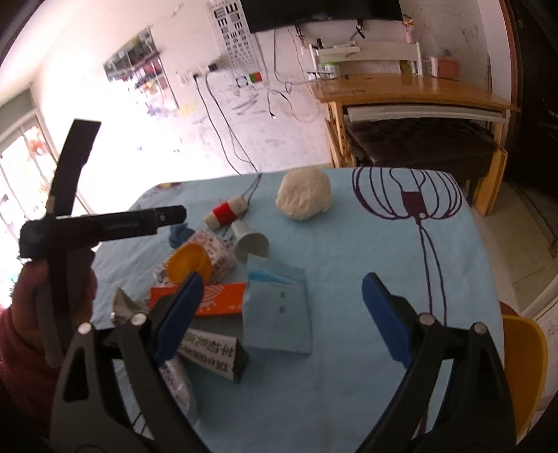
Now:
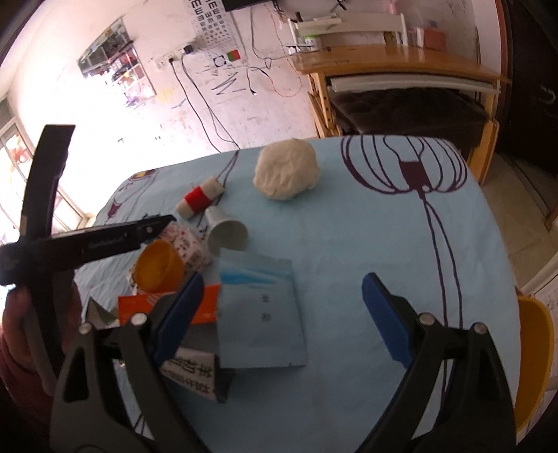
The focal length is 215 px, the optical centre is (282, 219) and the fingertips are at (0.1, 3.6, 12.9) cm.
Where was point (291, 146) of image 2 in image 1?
[310, 174]
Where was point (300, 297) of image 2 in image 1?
[310, 298]
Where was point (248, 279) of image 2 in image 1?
[269, 279]
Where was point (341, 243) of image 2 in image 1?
[346, 257]
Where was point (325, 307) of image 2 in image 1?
[329, 307]
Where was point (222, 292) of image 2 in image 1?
[249, 287]
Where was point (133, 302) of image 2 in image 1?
[163, 293]
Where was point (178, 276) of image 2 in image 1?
[207, 274]
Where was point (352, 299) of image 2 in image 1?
[352, 302]
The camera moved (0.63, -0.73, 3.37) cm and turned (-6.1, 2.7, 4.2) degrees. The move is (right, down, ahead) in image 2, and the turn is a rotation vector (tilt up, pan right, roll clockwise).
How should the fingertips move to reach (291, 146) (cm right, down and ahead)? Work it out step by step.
In image 1: (310, 174)
Lens distortion: small
Corrected for the turn = (310, 174) rotated by (6.1, -2.7, -4.2) degrees = (296, 148)
Parallax in x = 296 − 291 = 5 px, too small to triangulate
Estimated depth ≈ 17.4 cm
Right of the camera ≈ 0.7 cm
Down from the camera ≈ -6.2 cm
Offset = (right, down, depth) − fingertips = (0.7, -6.2, 17.4) − (0.1, 3.6, 12.9) = (0.6, -9.8, 4.5) cm
Would closing now pinch that exact spot? no
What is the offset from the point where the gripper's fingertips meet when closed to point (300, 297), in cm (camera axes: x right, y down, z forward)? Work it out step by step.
In image 1: (310, 298)
Lens distortion: small
Corrected for the turn = (310, 298) rotated by (6.1, -2.7, -4.2) degrees = (304, 271)
Parallax in y = 271 − 297 = -26 px
Pixels from centre = 271 − 219 = 52 px
Depth = (focal length × move down − pixels from centre × move ahead) / parallax = (215 × (-0.73) − 52 × 3.37) / (-26) = (-156.95 − 175.24) / (-26) = -332.19 / (-26) = 12.8 cm
Right of the camera ≈ 1.1 cm
Down from the camera ≈ 4.9 cm
Offset = (right, down, depth) − fingertips = (1.1, 4.9, 12.8) − (0.1, 3.6, 12.9) = (1.0, 1.3, -0.1) cm
Would closing now pinch that exact spot? maybe
